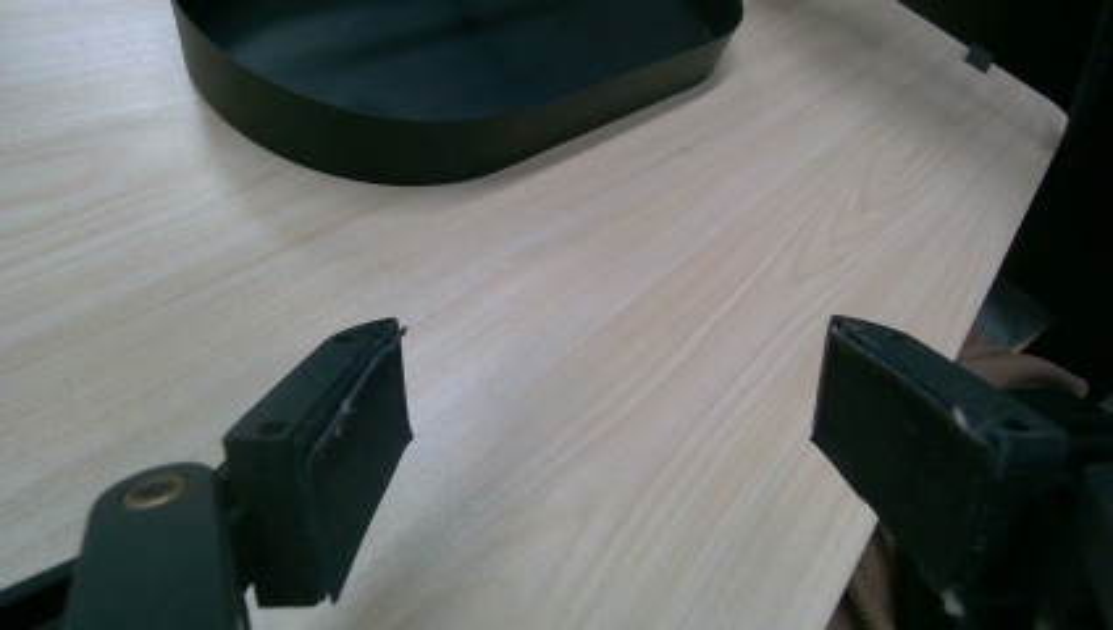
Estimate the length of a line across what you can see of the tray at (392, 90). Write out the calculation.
Physical size ~ 21.5 cm
Edge pixels: (200, 91), (681, 91)
Apparent size = 681 - 200 = 481 px
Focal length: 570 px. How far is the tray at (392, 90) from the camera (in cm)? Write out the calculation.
Distance = focal length * physical size / apparent size = 570 * 21.5 / 481 = 25.5 cm
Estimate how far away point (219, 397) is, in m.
0.148
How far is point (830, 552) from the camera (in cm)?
17.5
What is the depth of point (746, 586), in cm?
16.1
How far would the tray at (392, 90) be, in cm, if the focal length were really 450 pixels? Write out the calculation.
Distance = focal length * physical size / apparent size = 450 * 21.5 / 481 = 20.1 cm
